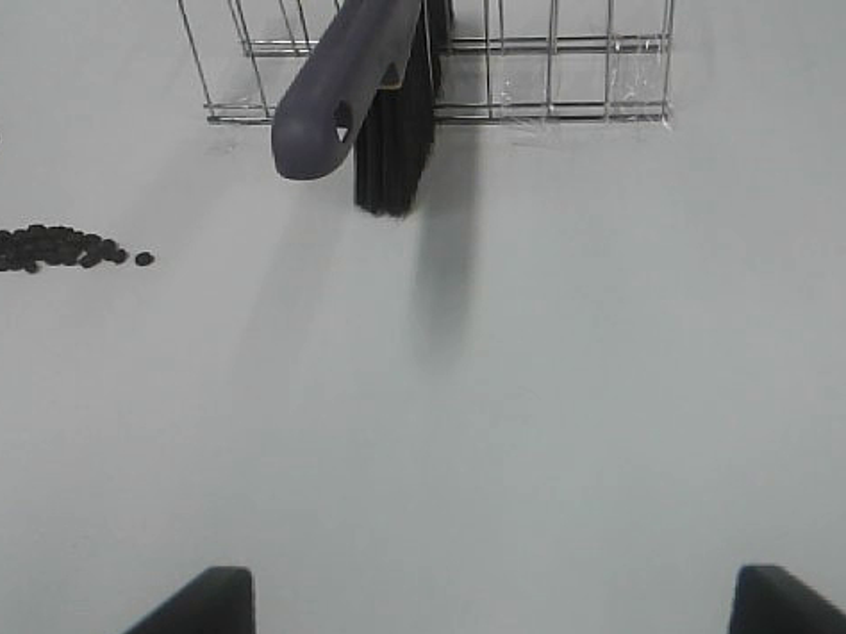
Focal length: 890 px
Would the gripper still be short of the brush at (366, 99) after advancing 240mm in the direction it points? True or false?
true

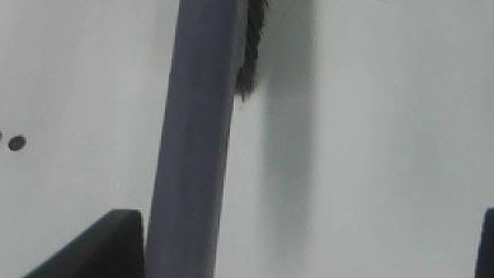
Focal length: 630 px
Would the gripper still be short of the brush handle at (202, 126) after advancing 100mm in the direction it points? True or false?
true

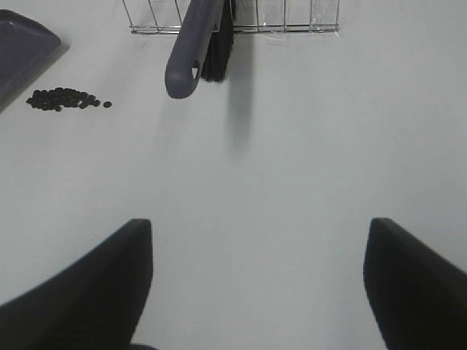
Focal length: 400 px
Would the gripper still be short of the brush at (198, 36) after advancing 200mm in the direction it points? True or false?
true

